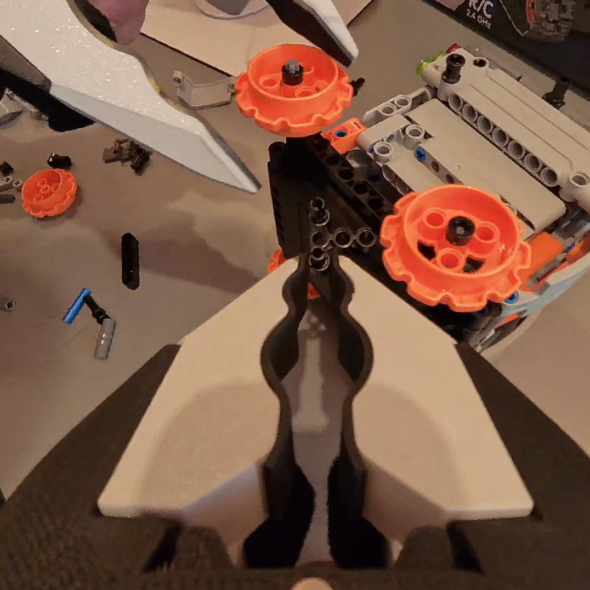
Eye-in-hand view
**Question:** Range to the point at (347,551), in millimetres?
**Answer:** 198 mm

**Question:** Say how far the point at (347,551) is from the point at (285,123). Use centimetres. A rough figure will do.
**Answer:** 18 cm

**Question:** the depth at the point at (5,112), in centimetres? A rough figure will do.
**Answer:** 38 cm

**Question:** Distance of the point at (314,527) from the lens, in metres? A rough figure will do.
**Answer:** 0.21 m

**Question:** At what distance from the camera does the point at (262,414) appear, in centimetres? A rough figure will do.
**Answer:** 8 cm

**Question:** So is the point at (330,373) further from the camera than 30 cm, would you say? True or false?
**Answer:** false

